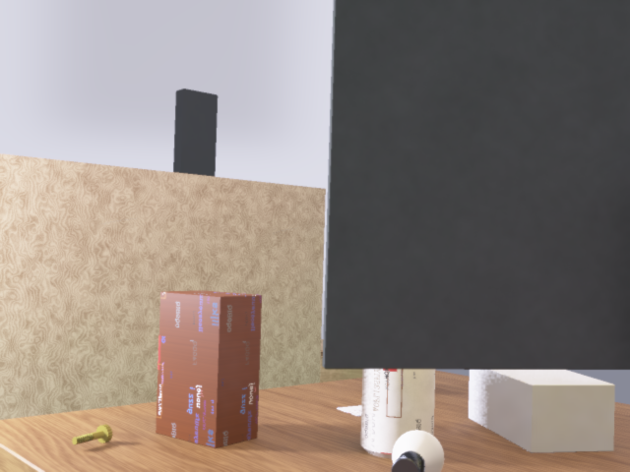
measured depth of the box at column 544, row 409 = 82.5 cm.
camera-to-point column 338, row 38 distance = 53.5 cm.
lens-to-bolt at column 99, row 436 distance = 80.2 cm.
lens-to-point column 17, row 265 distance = 124.2 cm.
farthest of point column 57, row 197 and point column 464, row 126 = Point column 57, row 197.
point column 286, row 194 compared to point column 519, row 276, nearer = Point column 519, row 276.
